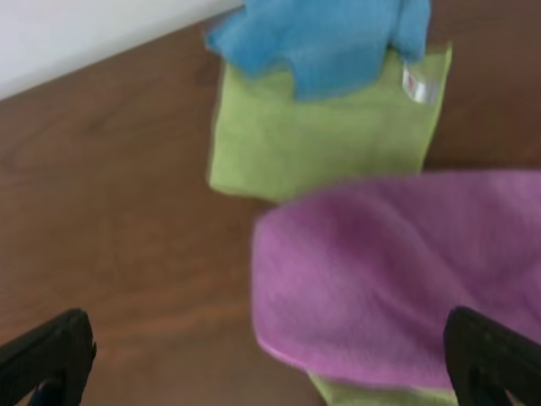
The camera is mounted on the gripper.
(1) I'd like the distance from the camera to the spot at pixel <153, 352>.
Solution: approx. 28.7 centimetres
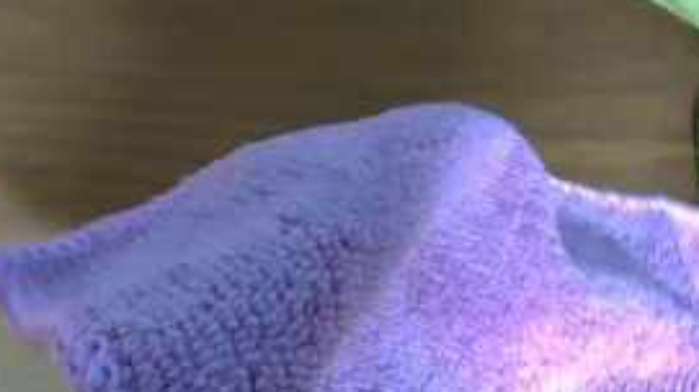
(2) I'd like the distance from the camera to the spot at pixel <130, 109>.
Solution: approx. 39.7 centimetres
